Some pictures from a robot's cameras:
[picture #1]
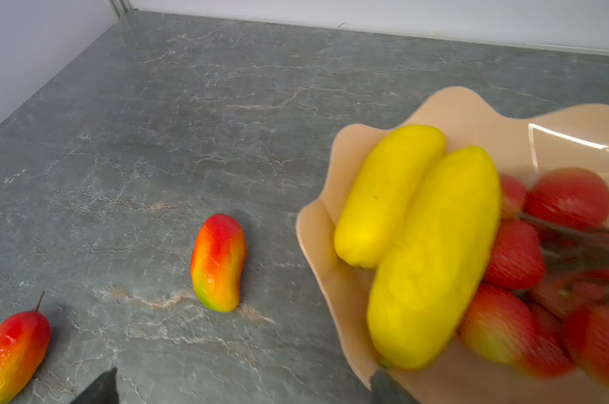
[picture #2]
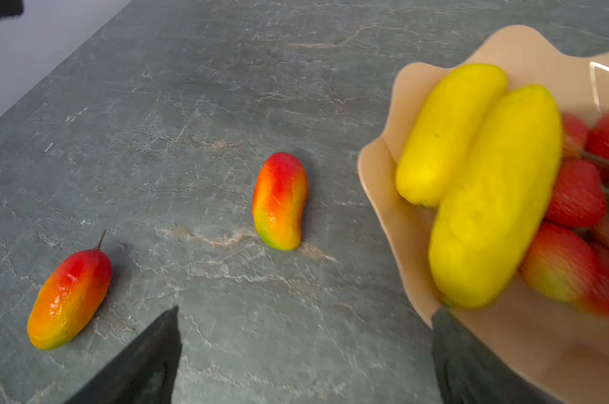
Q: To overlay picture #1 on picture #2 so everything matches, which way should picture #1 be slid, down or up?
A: up
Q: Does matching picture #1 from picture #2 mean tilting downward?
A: no
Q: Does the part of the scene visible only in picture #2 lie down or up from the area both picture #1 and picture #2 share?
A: down
